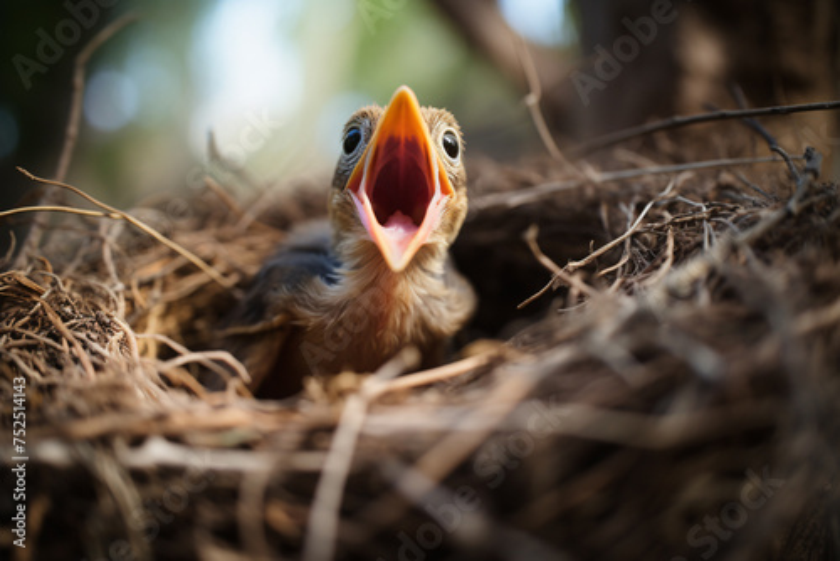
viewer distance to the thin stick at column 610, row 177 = 124 millimetres
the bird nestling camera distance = 122 millimetres
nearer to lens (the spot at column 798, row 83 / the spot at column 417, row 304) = the spot at column 417, row 304
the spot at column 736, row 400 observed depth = 61 millimetres
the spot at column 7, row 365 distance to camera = 85 millimetres
